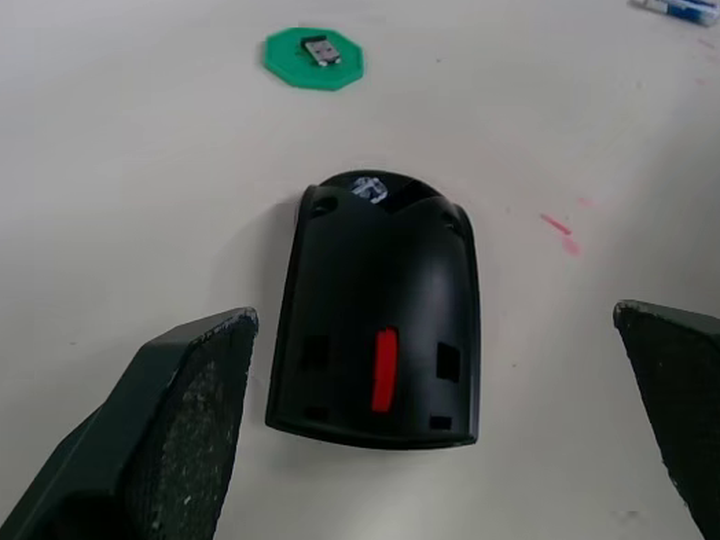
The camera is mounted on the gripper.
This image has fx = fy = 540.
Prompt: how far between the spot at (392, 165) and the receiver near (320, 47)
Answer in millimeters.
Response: 78 mm

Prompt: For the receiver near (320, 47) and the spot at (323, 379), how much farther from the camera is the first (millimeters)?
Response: 115 mm

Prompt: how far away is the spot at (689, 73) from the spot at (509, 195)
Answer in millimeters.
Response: 182 mm

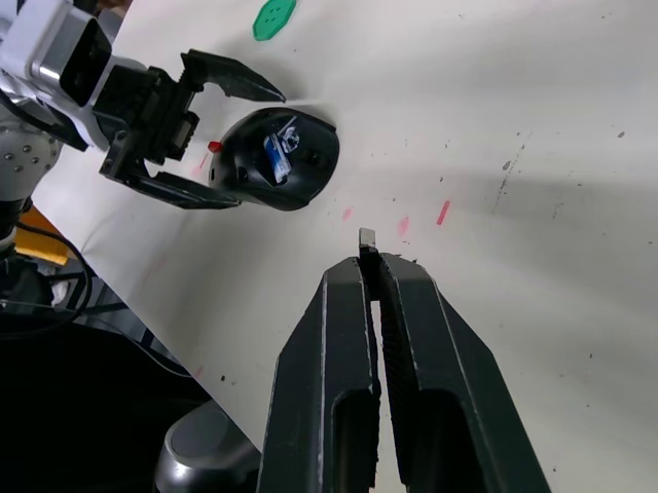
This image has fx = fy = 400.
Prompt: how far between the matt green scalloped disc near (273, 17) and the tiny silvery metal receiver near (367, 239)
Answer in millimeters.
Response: 285 mm

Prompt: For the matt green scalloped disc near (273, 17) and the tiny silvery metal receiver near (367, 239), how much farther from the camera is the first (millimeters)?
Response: 214 mm

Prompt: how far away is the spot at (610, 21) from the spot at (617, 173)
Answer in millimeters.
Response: 66 mm

